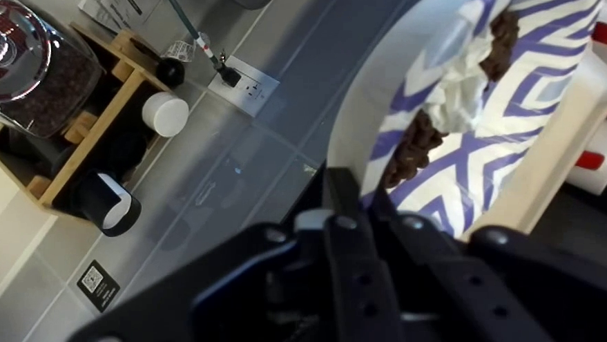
How far do you reckon pixel (79, 211) is from pixel (270, 197)?
(1) 69 centimeters (2) 105 centimeters (3) 45 centimeters (4) 30 centimeters
(4)
How far are pixel (213, 260) and pixel (519, 206) from each other?
(1) 36 centimeters (2) 23 centimeters
(1)
Between pixel (79, 211) and pixel (484, 3), what's closest to the camera?
(1) pixel (79, 211) (2) pixel (484, 3)
(2)
Find the distance between pixel (213, 260) and the camera.
(1) 11 centimeters (2) 6 centimeters
(1)
If I'm looking through this camera, how far away is pixel (270, 197)?
(1) 76 centimeters (2) 125 centimeters
(1)
What is the depth value of pixel (81, 238)?
(1) 84 centimeters (2) 163 centimeters
(1)
Does pixel (150, 36) appear deeper in the image than pixel (519, 206)?
(1) No (2) Yes
(2)
Estimate the real-world distance between pixel (150, 36) and pixel (484, 3).
(1) 87 centimeters (2) 148 centimeters
(1)
